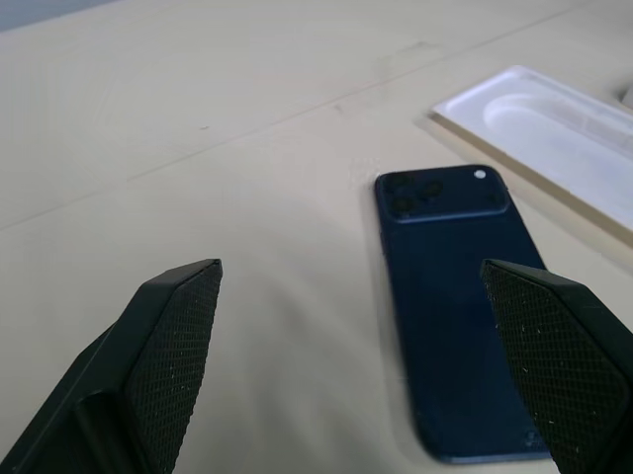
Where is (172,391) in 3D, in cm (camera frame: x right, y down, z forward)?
(-2.6, 2.8, 7.0)

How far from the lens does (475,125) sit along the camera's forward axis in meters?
0.28

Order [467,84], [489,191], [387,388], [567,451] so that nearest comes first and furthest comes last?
[567,451] → [387,388] → [489,191] → [467,84]

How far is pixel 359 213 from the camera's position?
0.24m

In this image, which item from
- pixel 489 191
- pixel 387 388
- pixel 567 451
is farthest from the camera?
pixel 489 191

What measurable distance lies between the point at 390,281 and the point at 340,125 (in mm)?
148

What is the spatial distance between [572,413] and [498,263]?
0.04 meters

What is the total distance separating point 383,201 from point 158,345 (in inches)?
6.95

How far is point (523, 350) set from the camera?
0.274ft

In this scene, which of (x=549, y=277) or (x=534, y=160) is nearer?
(x=549, y=277)

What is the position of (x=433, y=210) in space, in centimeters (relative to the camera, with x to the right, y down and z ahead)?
(6.4, -1.5, 21.6)

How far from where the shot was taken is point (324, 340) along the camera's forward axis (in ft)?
0.59

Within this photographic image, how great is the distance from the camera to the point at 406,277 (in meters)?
0.19

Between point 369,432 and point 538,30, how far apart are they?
1.260 feet

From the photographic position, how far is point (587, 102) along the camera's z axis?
0.920ft

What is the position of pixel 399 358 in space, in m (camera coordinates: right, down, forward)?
(0.036, 0.053, 0.171)

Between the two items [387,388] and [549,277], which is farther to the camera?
[387,388]

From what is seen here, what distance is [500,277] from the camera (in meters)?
0.09

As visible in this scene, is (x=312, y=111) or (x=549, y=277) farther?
(x=312, y=111)

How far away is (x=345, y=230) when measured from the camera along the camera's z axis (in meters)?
0.23

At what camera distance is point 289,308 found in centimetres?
19.3

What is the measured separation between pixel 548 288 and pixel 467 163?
7.79 inches
